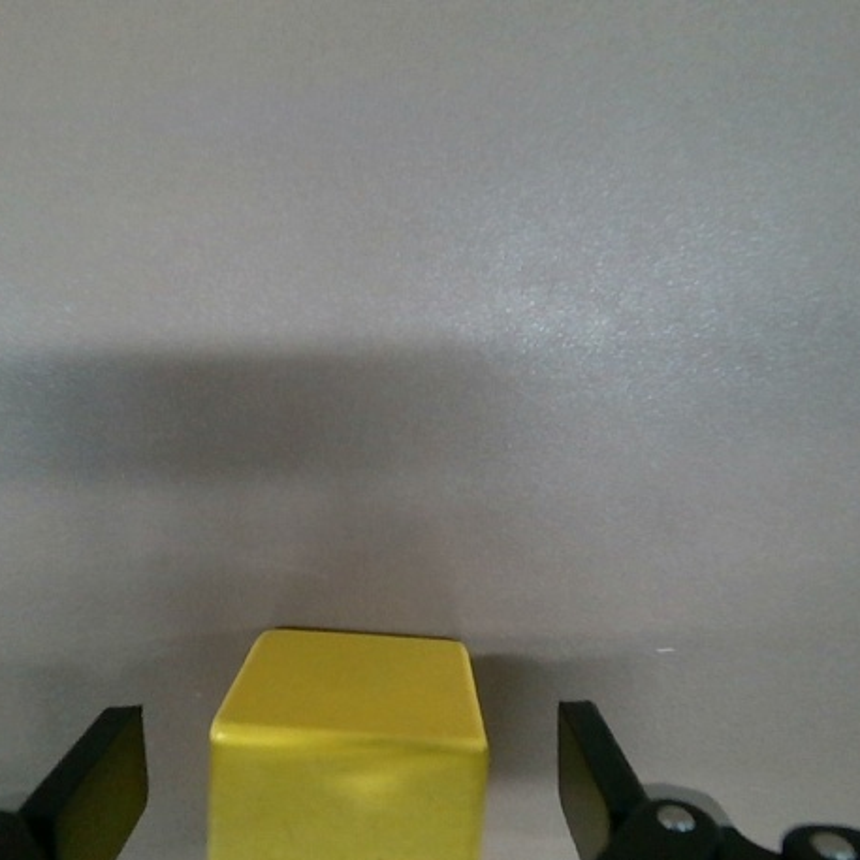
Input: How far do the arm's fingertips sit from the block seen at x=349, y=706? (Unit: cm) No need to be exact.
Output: My estimate: 2 cm.
